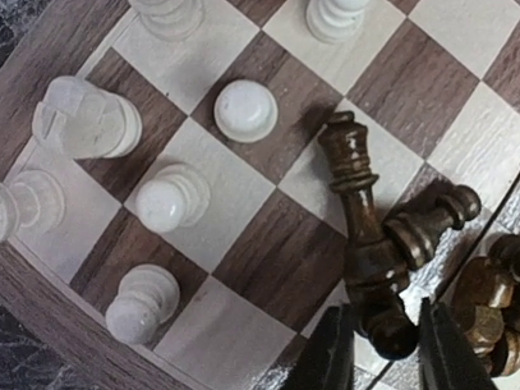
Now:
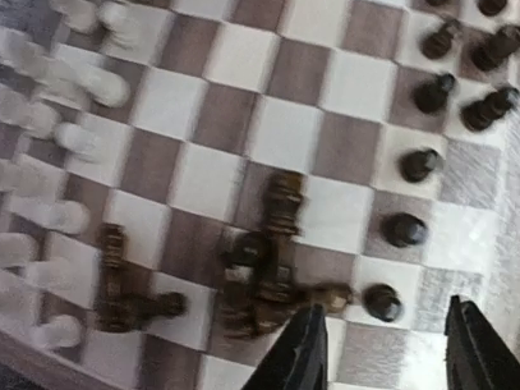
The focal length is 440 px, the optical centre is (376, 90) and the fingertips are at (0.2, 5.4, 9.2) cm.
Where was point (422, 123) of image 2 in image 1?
out of view
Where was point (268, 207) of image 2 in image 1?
out of view
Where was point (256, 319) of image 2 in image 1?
[505, 355]
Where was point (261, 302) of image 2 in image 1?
[512, 334]
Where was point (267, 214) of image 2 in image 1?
out of view
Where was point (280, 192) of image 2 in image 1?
out of view
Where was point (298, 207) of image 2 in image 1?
out of view
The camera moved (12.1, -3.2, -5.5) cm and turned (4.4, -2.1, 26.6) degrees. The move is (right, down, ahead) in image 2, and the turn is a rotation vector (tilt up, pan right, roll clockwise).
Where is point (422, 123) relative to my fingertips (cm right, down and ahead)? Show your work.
In image 1: out of view, so can't triangulate
Depth ≈ 20.6 cm
Right of the camera = (x − centre x) × depth / focal length = (422 − 376) × 20.6 / 440 = 2.2 cm
Down from the camera = (y − centre y) × depth / focal length = (123 − 90) × 20.6 / 440 = 1.5 cm
Offset = (right, down, depth) − fingertips = (2.2, 1.5, 20.6) − (0.2, 5.4, 9.2) = (2.0, -3.9, 11.4) cm
Would closing now pinch that exact spot? no
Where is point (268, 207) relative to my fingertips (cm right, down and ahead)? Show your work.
In image 1: out of view, so can't triangulate
Depth ≈ 17.7 cm
Right of the camera ≈ -4.5 cm
Down from the camera ≈ 5.0 cm
Offset = (right, down, depth) − fingertips = (-4.5, 5.0, 17.7) − (0.2, 5.4, 9.2) = (-4.7, -0.4, 8.5) cm
Would closing now pinch that exact spot? no
